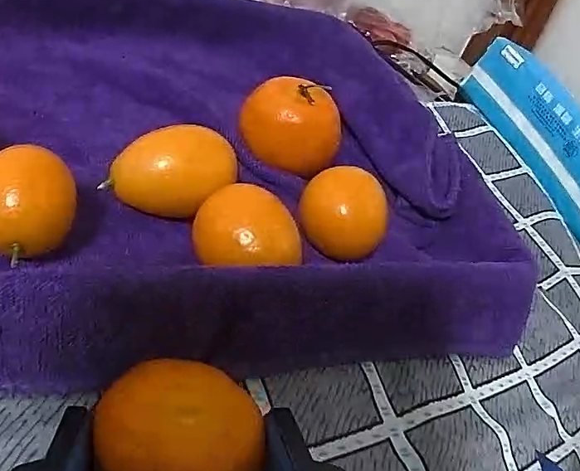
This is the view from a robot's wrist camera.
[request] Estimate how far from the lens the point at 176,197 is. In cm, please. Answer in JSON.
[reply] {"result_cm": 15.8}
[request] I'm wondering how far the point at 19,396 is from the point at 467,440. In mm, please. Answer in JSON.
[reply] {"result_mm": 143}
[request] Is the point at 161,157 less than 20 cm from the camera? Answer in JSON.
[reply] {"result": true}
